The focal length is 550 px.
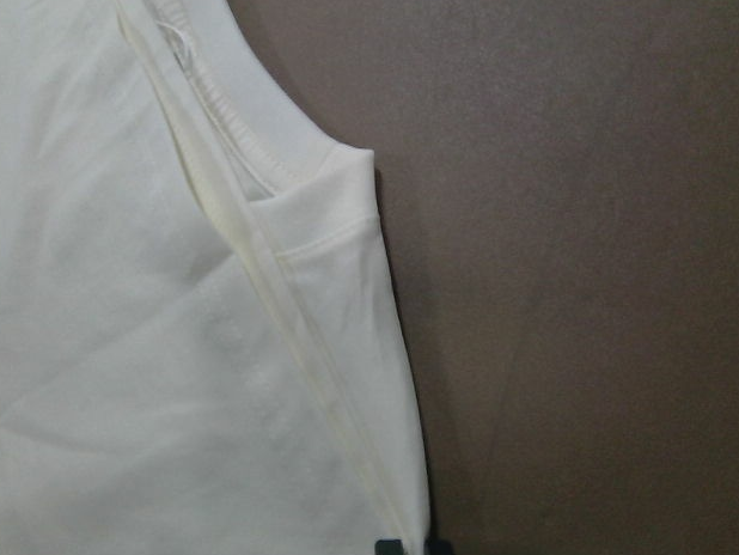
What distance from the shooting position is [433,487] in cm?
15.9

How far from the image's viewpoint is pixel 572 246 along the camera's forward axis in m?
0.159

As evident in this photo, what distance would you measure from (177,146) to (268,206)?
4.6cm

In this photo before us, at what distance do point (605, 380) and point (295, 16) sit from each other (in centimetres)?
16.1

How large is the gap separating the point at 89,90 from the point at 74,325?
96mm

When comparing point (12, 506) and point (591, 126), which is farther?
point (12, 506)

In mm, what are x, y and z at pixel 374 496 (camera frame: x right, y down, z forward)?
(2, 64, 162)

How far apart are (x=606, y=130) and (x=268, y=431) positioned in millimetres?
137

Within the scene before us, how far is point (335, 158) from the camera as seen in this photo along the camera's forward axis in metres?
0.184

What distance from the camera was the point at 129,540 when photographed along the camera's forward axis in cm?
18.0

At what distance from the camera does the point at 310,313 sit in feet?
0.588

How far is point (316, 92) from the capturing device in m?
0.192

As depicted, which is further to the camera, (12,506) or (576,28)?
(12,506)

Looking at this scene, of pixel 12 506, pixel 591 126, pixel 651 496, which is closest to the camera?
pixel 651 496

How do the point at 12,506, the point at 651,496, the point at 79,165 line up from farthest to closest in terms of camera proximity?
the point at 79,165 > the point at 12,506 > the point at 651,496

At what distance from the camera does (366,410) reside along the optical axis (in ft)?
0.550

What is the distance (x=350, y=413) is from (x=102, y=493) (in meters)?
0.092

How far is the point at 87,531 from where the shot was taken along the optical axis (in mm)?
185

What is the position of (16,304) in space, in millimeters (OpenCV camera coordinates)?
(-139, 11, 217)

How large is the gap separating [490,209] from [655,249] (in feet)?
0.152

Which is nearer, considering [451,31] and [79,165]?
[451,31]

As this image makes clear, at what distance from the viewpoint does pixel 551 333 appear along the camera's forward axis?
15.6 cm

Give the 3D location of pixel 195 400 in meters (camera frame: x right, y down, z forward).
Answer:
(-0.058, 0.041, 0.184)
